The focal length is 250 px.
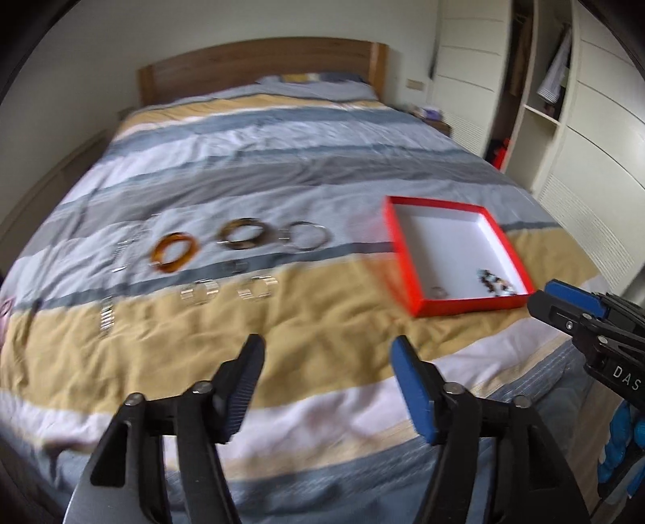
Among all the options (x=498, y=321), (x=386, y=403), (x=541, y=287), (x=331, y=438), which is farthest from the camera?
(x=541, y=287)

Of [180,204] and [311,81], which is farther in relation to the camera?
[311,81]

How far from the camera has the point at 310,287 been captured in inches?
11.76

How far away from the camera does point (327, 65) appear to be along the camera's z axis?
132.4 cm

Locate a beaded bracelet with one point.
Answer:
(496,283)

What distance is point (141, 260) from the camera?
31.4cm

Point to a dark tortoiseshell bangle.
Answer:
(246,233)

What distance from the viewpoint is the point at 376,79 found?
144.6 centimetres

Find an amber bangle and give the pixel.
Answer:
(174,253)

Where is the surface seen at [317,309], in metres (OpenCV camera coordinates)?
(-0.012, 0.039, 0.279)

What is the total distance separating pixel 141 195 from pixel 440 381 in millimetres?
647

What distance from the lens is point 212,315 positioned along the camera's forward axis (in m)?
0.263

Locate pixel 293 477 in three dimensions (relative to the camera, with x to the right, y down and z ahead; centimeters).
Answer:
(-2.9, 16.8, 15.3)

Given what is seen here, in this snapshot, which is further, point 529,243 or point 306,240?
point 529,243

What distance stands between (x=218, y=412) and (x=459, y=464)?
2.87 inches

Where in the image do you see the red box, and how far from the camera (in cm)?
(407,257), 30.1 cm

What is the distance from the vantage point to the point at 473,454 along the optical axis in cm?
4.4

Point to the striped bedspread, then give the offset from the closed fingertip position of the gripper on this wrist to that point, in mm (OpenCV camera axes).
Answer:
[282, 161], offset (-113, -317, 436)

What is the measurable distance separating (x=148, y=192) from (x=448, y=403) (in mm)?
653

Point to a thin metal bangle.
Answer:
(308, 237)

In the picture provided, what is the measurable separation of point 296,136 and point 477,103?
1.453 m

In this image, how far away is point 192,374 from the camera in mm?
207

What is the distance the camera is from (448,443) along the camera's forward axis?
50 millimetres
